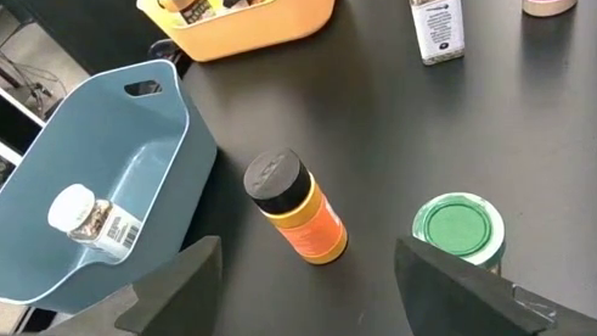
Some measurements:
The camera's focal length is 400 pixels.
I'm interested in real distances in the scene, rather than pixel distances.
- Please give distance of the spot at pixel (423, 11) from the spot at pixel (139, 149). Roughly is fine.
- ~39 cm
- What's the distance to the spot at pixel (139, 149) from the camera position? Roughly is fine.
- Depth: 54 cm.
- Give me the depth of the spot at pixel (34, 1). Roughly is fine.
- Close to 142 cm.
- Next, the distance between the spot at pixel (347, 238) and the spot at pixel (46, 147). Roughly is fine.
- Straight line: 36 cm.
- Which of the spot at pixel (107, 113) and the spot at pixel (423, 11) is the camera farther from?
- The farther one is the spot at pixel (107, 113).
